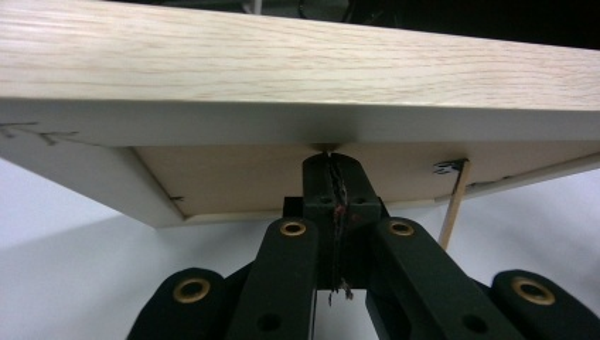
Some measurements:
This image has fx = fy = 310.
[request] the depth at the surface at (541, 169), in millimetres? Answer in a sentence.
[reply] Seen from the camera, the surface at (541, 169) lies at a depth of 208 millimetres.
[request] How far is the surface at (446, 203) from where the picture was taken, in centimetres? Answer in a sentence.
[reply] The surface at (446, 203) has a depth from the camera of 28.7 centimetres.
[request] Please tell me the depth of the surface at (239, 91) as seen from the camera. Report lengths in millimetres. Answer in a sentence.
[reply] The camera is separated from the surface at (239, 91) by 61 millimetres.
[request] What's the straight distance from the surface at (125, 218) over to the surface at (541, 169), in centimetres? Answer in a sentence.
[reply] The vector from the surface at (125, 218) to the surface at (541, 169) has a length of 29.6 centimetres.
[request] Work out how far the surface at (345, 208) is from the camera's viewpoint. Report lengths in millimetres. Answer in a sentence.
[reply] The camera is separated from the surface at (345, 208) by 80 millimetres.
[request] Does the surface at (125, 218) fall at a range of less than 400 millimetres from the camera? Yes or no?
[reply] yes
